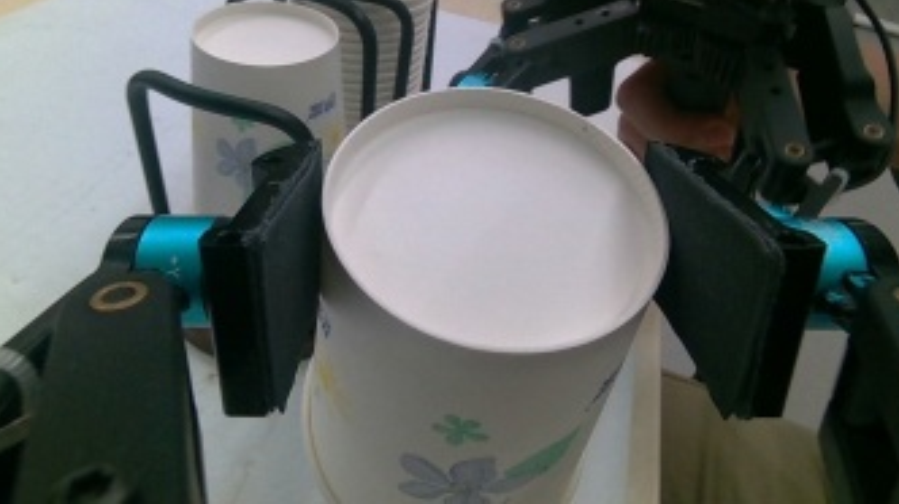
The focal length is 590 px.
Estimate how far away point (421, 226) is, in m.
0.09
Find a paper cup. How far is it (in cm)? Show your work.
Pixel: (491, 207)
Edge pixels: (323, 287), (639, 316)
Size in pixels = sqrt((639 - 323)^2 + (316 - 287)^2) = 317 px
Physical size ≈ 4.6 cm
Depth = focal length * physical size / size in pixels = 590 * 4.6 / 317 = 8.6 cm
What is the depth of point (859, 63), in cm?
17.1
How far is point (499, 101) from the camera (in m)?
0.12
